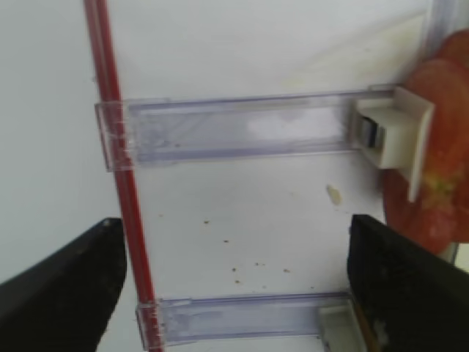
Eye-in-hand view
Question: To grab the tomato slice seen at column 435, row 220, do I steer left or right?
Answer: right

Question: With 70 mm more along my pointing direction, would I still be short of the tomato slice seen at column 435, row 220?
Answer: no

